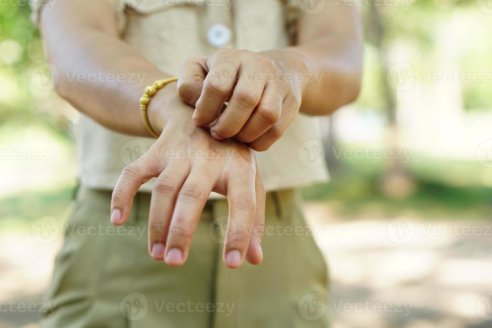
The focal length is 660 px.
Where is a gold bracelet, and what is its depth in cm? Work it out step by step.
Position in the image: (147, 99)
Edge pixels: (145, 127), (159, 79)
Size in pixels = √((159 - 145)² + (127 - 79)²) = 50 px
Real size ≈ 4.2 cm
Depth = focal length × real size / size in pixels = 660 × 4.2 / 50 = 55.4 cm
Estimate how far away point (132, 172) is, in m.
0.507
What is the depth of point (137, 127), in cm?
57.9
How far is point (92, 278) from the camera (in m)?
0.680
